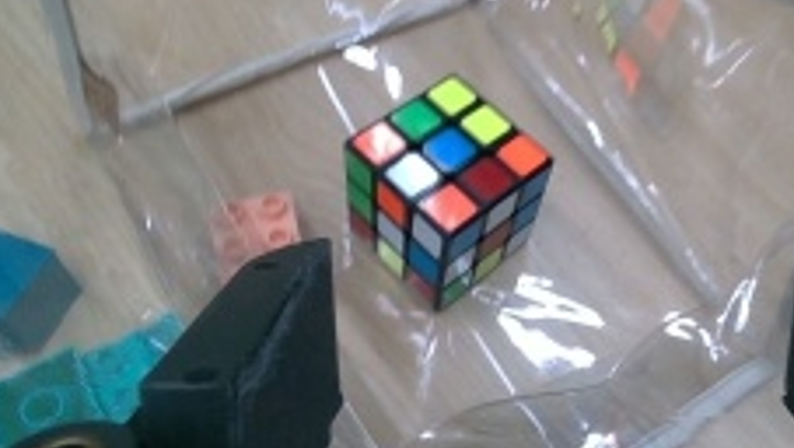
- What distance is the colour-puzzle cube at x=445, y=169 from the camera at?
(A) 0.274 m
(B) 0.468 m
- A
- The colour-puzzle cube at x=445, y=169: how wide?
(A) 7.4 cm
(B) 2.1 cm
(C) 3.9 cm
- A
